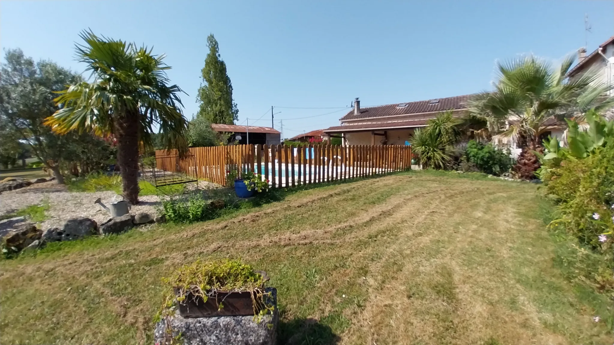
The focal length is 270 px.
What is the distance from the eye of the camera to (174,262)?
3.60 m

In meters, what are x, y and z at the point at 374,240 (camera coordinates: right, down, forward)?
(1.04, 1.04, 4.18)

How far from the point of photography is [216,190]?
7.13 metres

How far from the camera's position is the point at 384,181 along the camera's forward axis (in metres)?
8.94

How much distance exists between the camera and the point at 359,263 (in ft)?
11.3

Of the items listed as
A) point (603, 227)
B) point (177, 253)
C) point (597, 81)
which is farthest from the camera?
point (597, 81)

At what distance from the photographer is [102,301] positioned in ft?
9.28

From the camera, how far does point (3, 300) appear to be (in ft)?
9.48

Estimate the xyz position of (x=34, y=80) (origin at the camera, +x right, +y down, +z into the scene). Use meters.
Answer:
(-9.86, -3.34, 9.90)

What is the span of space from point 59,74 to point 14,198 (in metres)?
5.09

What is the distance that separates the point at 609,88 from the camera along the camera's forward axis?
801cm

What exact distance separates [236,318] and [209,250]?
7.21 feet

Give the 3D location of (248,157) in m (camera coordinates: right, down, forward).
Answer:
(-1.54, -0.39, 7.24)

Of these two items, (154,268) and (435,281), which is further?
(154,268)

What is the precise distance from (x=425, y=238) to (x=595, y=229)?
185cm

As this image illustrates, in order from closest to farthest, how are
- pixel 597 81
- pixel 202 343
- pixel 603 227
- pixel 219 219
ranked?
pixel 202 343 < pixel 603 227 < pixel 219 219 < pixel 597 81

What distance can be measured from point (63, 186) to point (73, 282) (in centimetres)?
981

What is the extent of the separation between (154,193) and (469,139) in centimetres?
1308

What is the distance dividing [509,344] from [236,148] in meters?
6.81

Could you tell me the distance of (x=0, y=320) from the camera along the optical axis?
2.57 meters

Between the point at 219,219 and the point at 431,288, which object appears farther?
the point at 219,219

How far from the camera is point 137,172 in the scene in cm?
644

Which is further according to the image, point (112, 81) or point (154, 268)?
point (112, 81)
